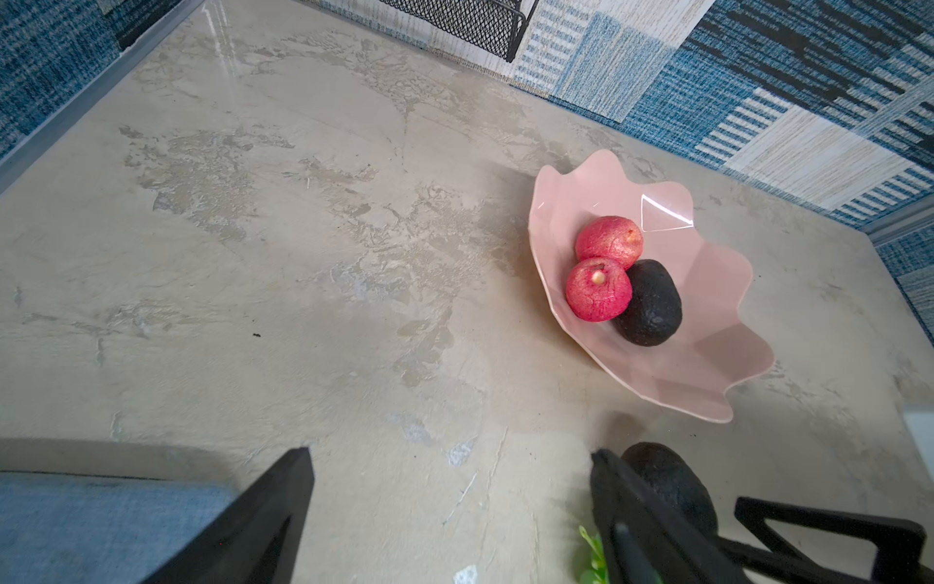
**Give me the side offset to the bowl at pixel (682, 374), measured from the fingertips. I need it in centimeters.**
Should be 21 cm right.

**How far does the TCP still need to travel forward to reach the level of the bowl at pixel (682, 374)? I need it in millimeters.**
163 mm.

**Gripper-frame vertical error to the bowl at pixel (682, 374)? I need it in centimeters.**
Move the gripper 11 cm down.

